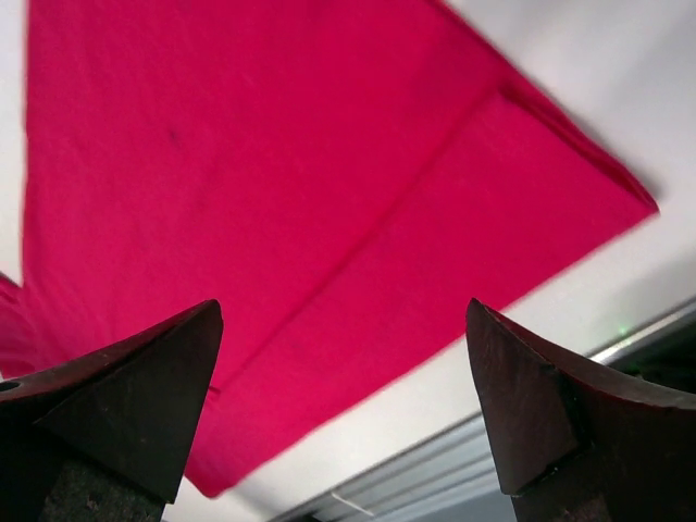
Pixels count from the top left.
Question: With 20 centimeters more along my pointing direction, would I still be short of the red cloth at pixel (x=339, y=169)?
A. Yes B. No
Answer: B.

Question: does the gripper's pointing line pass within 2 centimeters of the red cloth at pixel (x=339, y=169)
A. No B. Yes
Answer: A.

